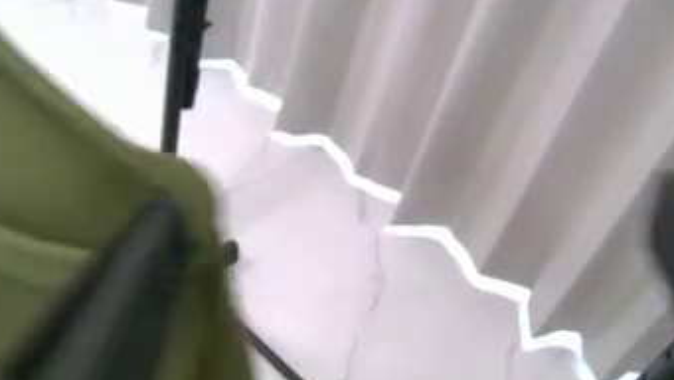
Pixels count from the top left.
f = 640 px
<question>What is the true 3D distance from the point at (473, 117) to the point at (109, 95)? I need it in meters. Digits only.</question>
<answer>0.93</answer>
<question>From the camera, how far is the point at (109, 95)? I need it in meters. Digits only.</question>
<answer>1.68</answer>
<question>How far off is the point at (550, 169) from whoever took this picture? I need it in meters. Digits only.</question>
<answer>1.29</answer>
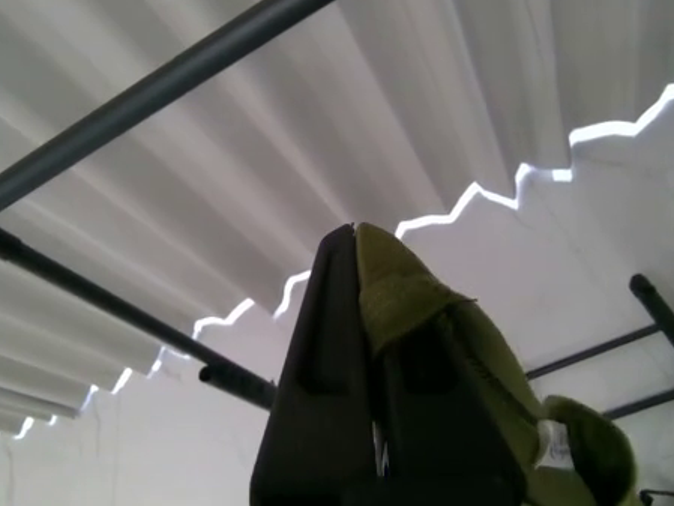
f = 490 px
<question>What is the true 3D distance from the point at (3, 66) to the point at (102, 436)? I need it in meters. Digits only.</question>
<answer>1.32</answer>
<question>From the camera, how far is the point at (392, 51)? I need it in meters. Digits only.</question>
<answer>1.05</answer>
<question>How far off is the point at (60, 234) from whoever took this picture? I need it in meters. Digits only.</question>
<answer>1.24</answer>
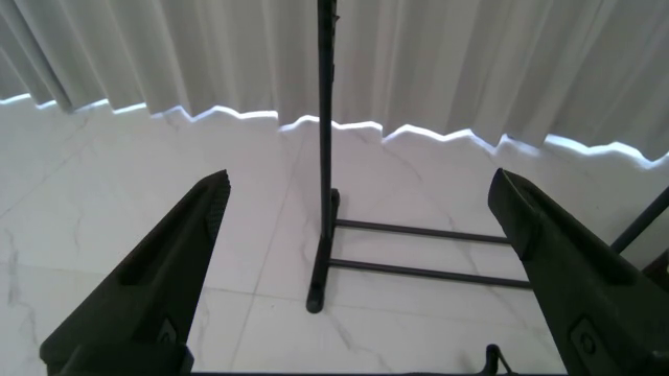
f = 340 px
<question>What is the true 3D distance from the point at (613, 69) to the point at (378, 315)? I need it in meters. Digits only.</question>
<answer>1.15</answer>
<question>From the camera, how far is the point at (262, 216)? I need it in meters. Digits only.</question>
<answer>1.02</answer>
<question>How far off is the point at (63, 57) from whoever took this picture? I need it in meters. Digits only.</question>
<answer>1.29</answer>
